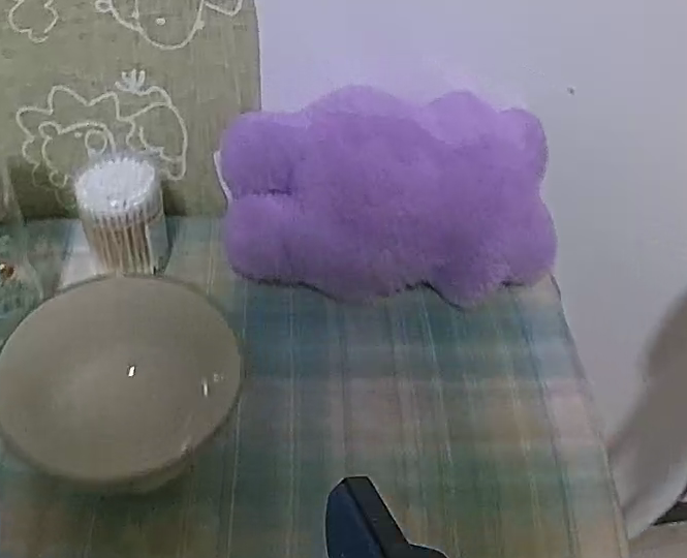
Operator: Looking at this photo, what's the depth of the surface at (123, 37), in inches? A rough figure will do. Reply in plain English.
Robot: The range from the camera to the surface at (123, 37) is 15 inches.
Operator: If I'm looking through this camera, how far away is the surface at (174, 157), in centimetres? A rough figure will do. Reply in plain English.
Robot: Along the camera's viewing axis, the surface at (174, 157) is 45 centimetres out.
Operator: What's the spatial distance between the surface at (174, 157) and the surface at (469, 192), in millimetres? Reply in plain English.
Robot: Measured point to point, the surface at (174, 157) and the surface at (469, 192) are 214 millimetres apart.
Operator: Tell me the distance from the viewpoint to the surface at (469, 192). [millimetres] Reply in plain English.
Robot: Relative to the camera, the surface at (469, 192) sits at a depth of 391 millimetres.
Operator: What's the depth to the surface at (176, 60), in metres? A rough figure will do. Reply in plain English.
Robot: Measured from the camera, the surface at (176, 60) is 0.40 metres away.
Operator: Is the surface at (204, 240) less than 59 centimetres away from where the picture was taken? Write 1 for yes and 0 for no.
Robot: 1
